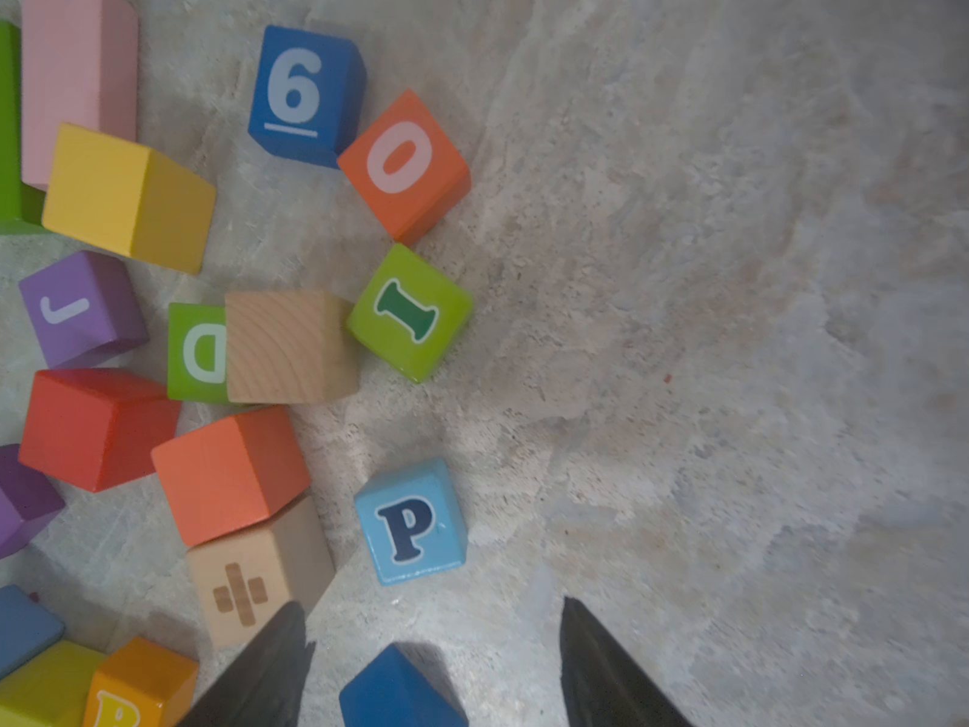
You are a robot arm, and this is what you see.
Relative to my fingers, the blue block at (313,74) is on my left.
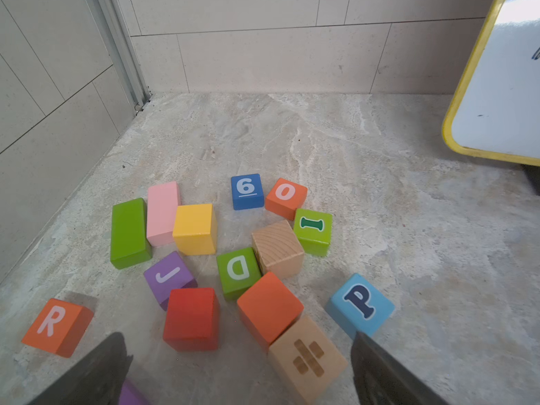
Relative to my fingers, the blue block at (358,307) is on my right.
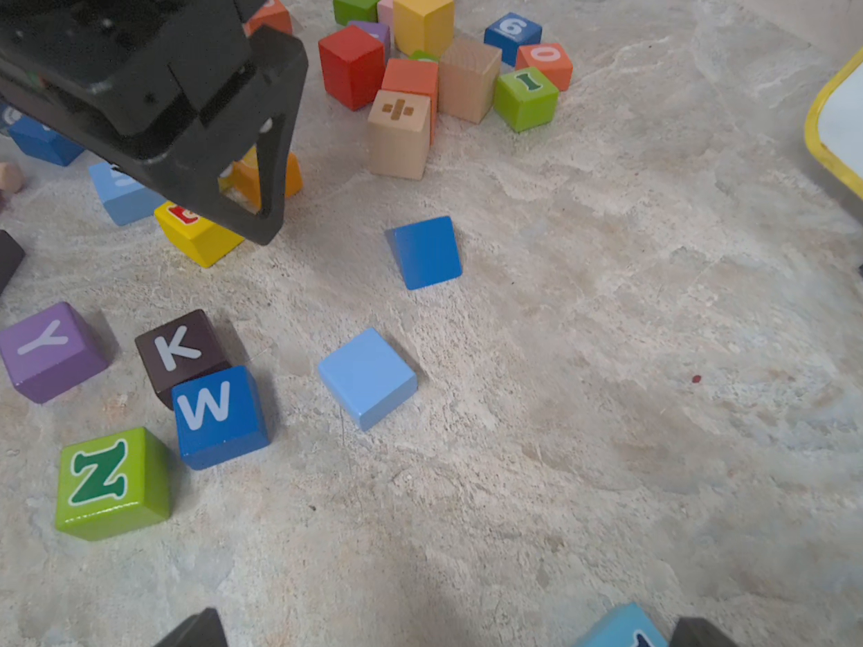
Relative to my fingers, the blue block at (369,377) is on my left.
